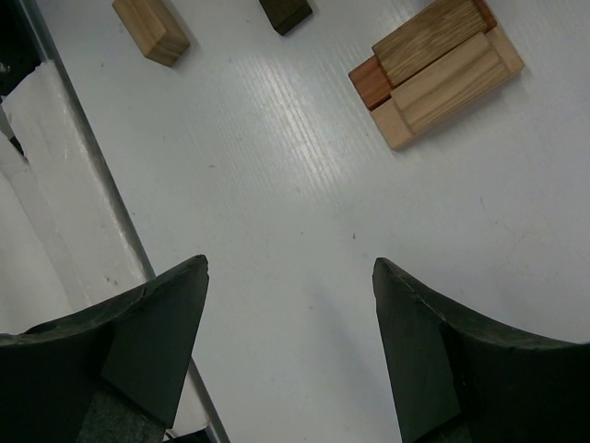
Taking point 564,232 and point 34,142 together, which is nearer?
point 564,232

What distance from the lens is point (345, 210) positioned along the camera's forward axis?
10.73 inches

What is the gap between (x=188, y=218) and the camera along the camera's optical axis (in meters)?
0.33

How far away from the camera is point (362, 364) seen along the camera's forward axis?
278 mm

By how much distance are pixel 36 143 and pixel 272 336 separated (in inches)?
13.11

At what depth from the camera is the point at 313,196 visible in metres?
0.28

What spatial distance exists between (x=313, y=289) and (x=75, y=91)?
32.1 cm

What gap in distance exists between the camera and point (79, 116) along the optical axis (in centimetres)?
37.1

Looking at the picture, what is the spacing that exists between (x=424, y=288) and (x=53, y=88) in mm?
428

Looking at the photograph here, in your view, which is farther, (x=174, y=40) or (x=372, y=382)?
(x=174, y=40)

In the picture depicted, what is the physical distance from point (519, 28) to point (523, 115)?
0.05 metres

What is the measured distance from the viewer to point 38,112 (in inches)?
15.17

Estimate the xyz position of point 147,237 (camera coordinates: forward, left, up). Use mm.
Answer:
(349, 150, -17)

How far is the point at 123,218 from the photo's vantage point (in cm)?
36.0

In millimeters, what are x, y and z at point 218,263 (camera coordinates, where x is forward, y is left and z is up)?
(320, 74, -39)

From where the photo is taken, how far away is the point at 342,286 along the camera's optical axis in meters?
0.28

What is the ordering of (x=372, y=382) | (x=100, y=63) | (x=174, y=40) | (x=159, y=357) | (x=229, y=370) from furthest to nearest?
(x=100, y=63) → (x=229, y=370) → (x=174, y=40) → (x=372, y=382) → (x=159, y=357)

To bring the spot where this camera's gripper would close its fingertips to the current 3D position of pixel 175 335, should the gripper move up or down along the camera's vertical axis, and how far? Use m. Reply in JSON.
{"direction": "down", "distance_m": 0.018}

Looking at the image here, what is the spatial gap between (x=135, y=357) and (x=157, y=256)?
278 mm

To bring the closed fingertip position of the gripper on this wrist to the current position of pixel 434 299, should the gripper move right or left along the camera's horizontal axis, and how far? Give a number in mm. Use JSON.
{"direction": "right", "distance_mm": 41}

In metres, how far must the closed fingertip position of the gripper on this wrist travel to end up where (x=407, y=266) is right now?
0.14

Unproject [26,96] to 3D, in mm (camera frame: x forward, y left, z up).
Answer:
(389, 300, 134)

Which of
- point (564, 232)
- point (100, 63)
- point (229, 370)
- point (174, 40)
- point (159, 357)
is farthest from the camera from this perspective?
point (100, 63)

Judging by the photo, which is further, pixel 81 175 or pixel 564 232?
pixel 81 175

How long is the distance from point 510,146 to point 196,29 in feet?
0.86

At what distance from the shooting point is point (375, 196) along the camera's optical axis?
26.3cm

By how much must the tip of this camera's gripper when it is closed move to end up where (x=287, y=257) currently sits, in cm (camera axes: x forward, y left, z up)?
(14.5, 0.7, -1.3)
